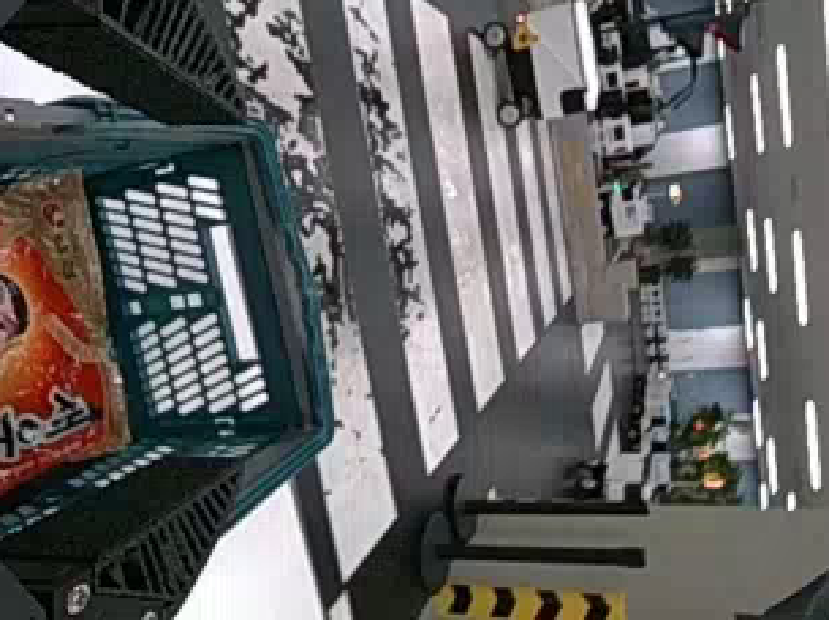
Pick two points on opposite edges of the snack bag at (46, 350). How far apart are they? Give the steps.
Physical size ≈ 16.0 cm
Opposite edges: (46, 178), (46, 469)
Size in the image = 469 - 178 = 291 px
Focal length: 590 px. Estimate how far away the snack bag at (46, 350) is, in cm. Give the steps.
Distance from the camera = focal length × physical size / size in the image = 590 × 16.0 / 291 = 32.4 cm
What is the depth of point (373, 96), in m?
2.473
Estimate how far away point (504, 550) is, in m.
2.387
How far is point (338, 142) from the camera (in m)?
2.168
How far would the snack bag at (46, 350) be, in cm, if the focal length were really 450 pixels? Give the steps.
Distance from the camera = focal length × physical size / size in the image = 450 × 16.0 / 291 = 24.7 cm
